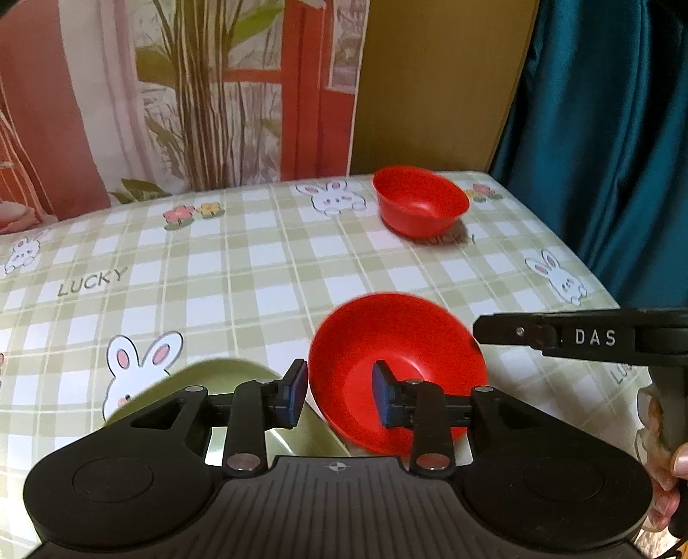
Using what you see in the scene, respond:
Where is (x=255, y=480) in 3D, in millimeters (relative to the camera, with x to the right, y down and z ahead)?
(-16, 39, 52)

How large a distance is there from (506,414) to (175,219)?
361 mm

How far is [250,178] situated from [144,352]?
1.007ft

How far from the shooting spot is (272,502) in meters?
0.05

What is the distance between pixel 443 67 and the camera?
14.28 inches

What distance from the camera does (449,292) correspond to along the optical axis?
0.30m

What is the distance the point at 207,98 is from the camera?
32.5 cm

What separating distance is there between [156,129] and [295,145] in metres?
0.19

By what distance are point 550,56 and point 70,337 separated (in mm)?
728

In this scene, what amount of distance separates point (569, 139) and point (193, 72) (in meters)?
0.56

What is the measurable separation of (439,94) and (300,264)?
336 millimetres

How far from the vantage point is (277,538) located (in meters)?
0.04

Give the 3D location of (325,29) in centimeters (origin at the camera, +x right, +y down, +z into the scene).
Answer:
(-1.5, -30.2, 29.4)

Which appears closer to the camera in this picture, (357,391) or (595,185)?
(357,391)

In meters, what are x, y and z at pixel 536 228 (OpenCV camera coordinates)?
(0.309, -0.082, 0.423)

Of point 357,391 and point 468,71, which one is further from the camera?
point 468,71

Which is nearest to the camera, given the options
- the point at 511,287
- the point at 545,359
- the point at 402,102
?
the point at 545,359

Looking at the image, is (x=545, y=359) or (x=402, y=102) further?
(x=402, y=102)

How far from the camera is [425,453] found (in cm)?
5.9

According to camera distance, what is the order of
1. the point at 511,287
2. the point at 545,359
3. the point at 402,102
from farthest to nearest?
the point at 402,102, the point at 511,287, the point at 545,359

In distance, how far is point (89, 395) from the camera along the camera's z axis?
0.18 metres

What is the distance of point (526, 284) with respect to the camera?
0.33 metres

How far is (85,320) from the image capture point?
220 mm
